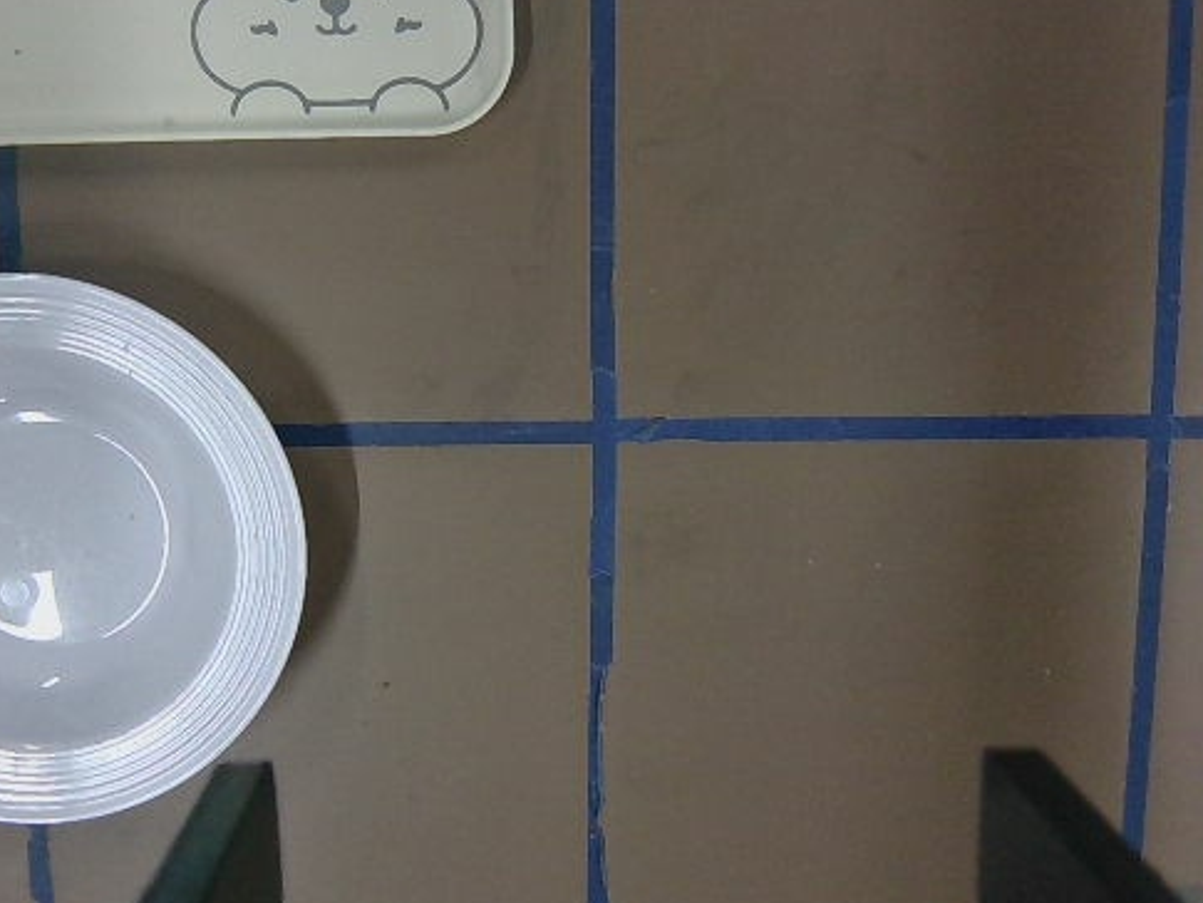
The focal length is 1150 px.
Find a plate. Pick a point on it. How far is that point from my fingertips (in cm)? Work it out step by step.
Where the fingertips would meet: pixel (620, 780), depth ≈ 16.0 cm
Plate: pixel (26, 524), depth ≈ 48.0 cm
Ahead = object depth - fingertip depth = 48.0 - 16.0 = 32.0 cm
Right of the fingertips ≈ -22.4 cm
Down from the fingertips ≈ 0.9 cm
Distance = √(ahead² + right² + down²) = √(32.0² + (-22.4)² + 0.9²) = 39.1 cm
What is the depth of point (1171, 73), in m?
0.471
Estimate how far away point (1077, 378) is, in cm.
48.7
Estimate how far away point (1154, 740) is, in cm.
50.9
